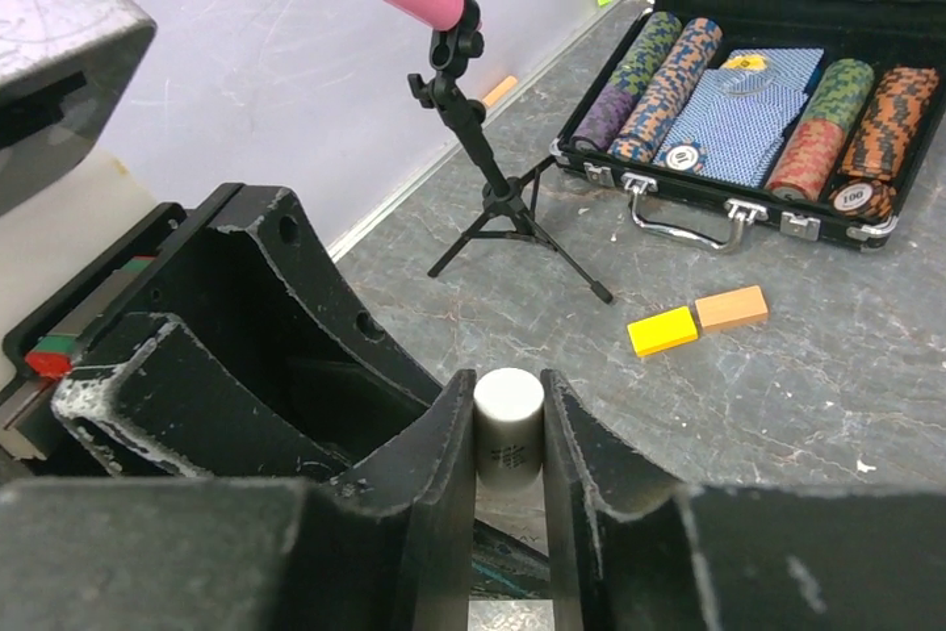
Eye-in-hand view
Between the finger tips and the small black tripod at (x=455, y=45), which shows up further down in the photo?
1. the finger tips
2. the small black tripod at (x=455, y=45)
1
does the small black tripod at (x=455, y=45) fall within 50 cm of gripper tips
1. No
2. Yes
2
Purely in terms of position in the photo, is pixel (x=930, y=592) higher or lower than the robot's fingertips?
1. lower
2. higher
1
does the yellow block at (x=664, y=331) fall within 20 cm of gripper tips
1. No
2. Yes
1
